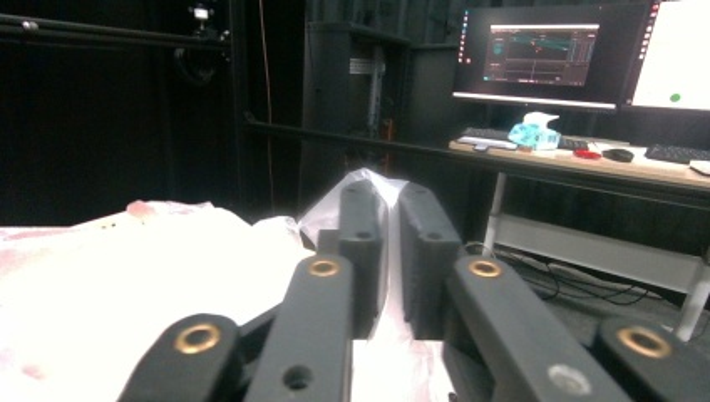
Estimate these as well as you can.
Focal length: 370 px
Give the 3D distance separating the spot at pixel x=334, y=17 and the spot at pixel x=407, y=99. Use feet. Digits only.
2.3
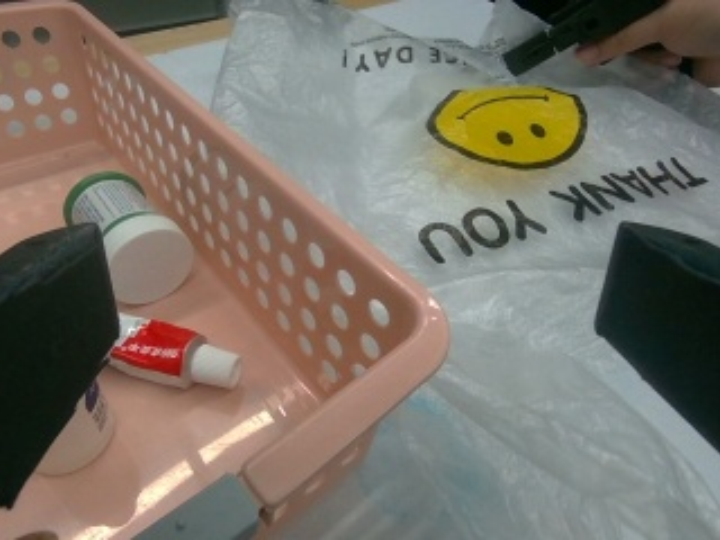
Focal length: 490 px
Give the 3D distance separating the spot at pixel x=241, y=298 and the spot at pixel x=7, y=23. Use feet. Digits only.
0.6
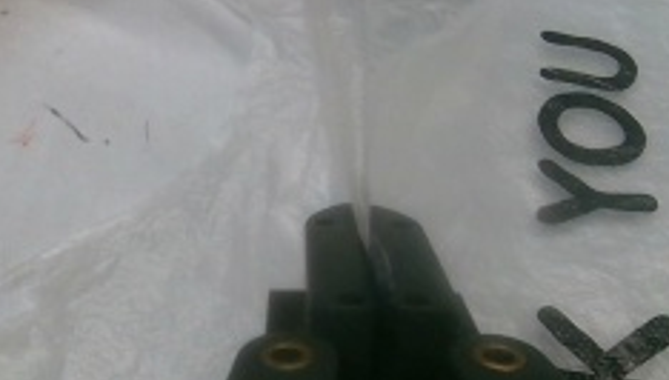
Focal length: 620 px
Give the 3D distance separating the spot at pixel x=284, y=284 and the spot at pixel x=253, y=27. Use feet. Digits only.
0.3
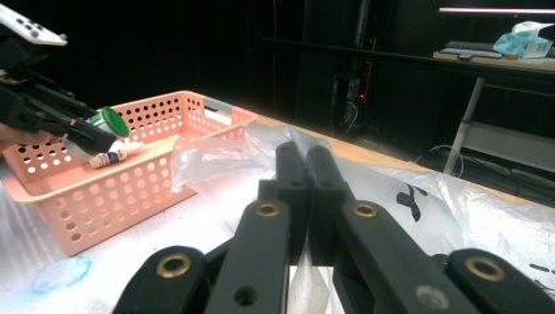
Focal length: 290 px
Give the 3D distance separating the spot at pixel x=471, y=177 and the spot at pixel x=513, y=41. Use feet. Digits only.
2.9
